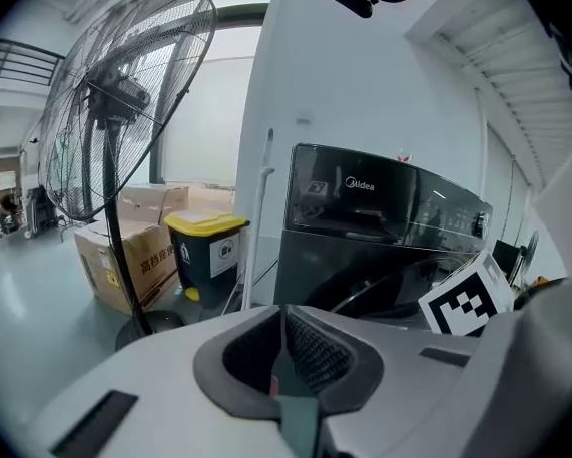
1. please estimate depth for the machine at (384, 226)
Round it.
23 centimeters.
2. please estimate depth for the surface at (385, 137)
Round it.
87 centimeters.
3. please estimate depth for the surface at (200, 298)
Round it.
86 centimeters.
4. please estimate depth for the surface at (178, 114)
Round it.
106 centimeters.
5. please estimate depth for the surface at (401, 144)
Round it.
87 centimeters.
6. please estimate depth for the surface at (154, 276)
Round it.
80 centimeters.
